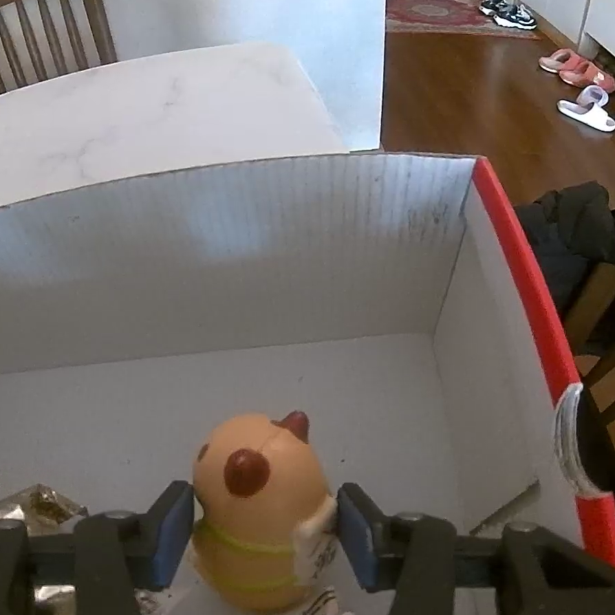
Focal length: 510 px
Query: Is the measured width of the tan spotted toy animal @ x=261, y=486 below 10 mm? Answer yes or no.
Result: no
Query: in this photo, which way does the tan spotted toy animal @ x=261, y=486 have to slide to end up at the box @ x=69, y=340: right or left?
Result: left
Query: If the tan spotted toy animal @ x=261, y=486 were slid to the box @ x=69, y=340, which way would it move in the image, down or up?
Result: up
